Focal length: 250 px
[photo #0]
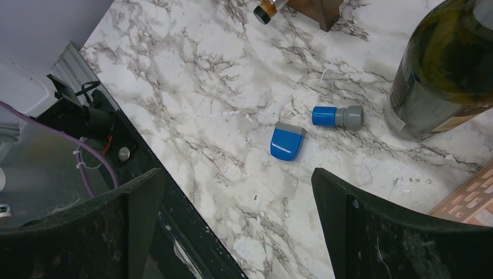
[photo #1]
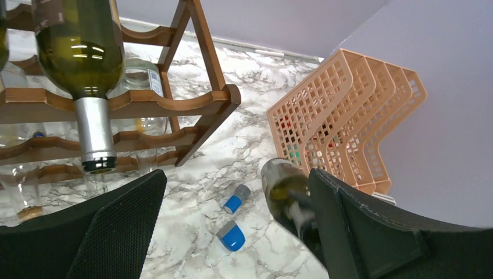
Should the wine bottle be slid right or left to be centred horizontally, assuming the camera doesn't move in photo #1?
Right
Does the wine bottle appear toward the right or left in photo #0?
Right
